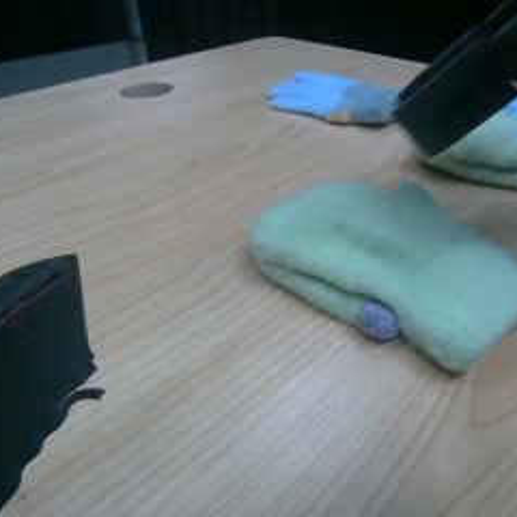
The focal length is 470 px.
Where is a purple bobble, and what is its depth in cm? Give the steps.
Pixel: (378, 326)
Edges: (362, 307), (392, 337)
Apparent size = √((392 - 362)² + (337 - 307)²) = 42 px
Actual size ≈ 1.5 cm
Distance = focal length · actual size / apparent size = 470 · 1.5 / 42 = 16.8 cm
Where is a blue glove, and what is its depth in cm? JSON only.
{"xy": [330, 98], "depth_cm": 37.6}
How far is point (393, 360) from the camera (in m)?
0.168
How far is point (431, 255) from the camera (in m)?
0.186
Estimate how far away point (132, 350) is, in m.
0.175
